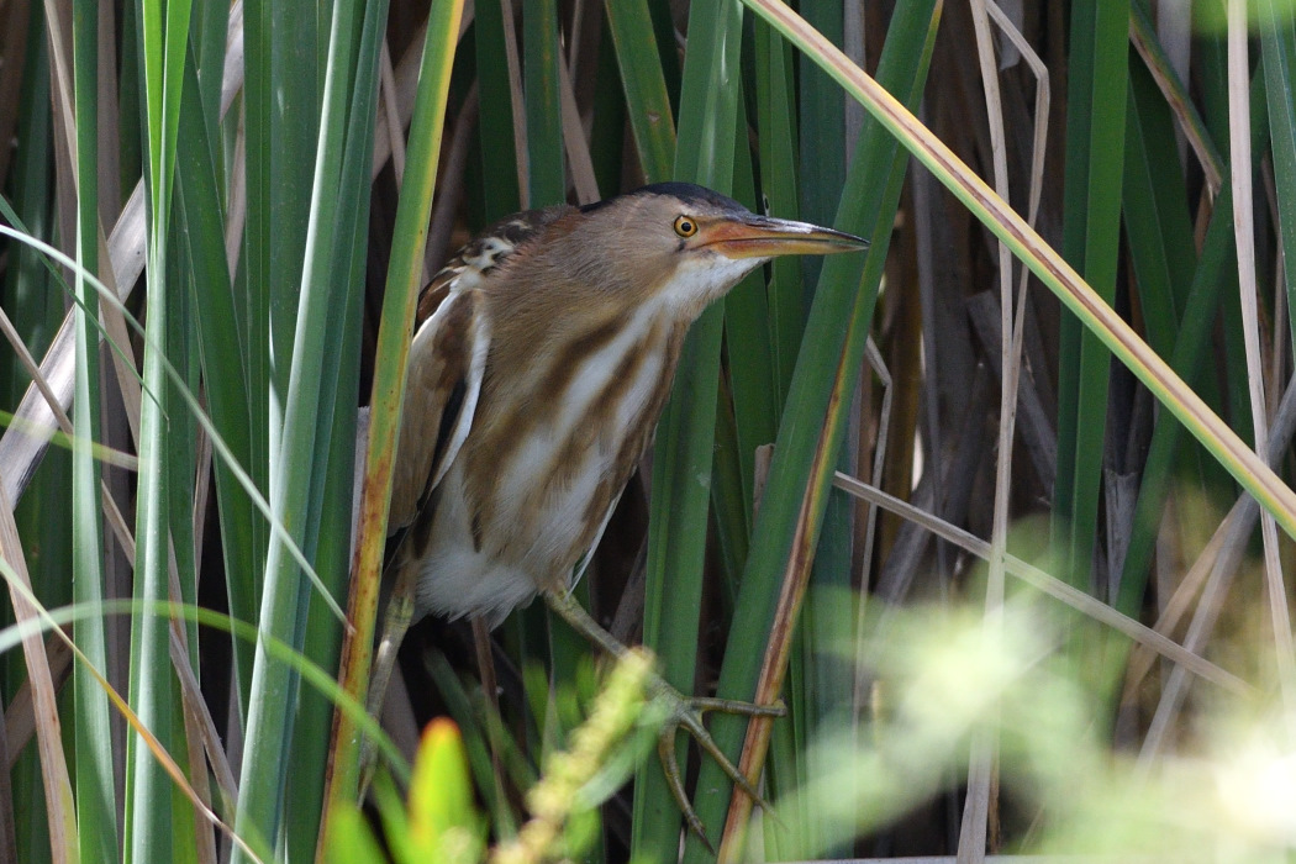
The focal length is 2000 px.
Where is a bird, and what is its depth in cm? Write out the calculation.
Pixel: (558, 406)
Endpoints: (370, 701), (662, 183)
Apparent span = √((662 - 370)² + (701 - 183)²) = 595 px
Real span ≈ 14.5 cm
Distance = focal length × real span / apparent span = 2000 × 14.5 / 595 = 48.7 cm
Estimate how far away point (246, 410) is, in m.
0.384
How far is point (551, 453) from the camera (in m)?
0.497
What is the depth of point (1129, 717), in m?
0.485
